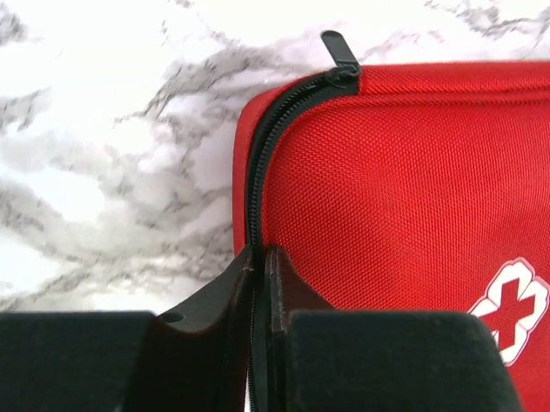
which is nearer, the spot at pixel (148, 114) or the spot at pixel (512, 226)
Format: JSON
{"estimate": "spot at pixel (512, 226)"}
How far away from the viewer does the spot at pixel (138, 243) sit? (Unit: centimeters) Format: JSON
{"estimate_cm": 22.6}
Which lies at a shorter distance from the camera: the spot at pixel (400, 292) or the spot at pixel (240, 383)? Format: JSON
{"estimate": "spot at pixel (240, 383)"}
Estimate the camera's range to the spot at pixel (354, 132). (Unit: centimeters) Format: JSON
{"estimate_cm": 13.7}
